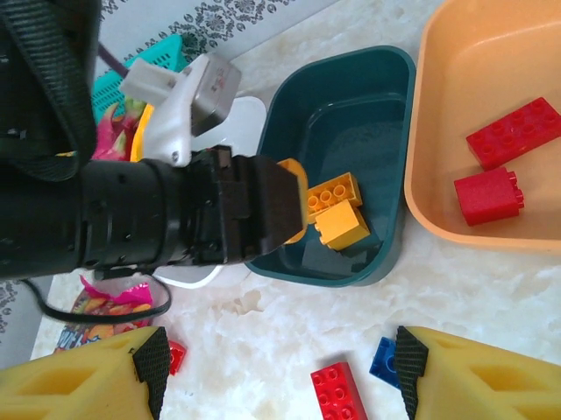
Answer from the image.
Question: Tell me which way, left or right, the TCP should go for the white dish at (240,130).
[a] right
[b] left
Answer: [b]

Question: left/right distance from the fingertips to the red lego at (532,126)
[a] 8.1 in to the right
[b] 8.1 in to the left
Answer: [a]

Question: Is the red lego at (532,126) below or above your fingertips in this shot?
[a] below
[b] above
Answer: [b]

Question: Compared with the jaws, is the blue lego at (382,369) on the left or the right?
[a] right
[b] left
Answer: [a]

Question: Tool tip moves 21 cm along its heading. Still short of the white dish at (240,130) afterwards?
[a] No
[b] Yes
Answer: [b]

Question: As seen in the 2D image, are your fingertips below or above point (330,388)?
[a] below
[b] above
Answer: [b]

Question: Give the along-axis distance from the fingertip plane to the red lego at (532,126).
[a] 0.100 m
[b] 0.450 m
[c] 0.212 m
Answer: [c]

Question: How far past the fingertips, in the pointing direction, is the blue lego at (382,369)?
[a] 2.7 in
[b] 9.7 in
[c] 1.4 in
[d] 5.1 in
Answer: [d]

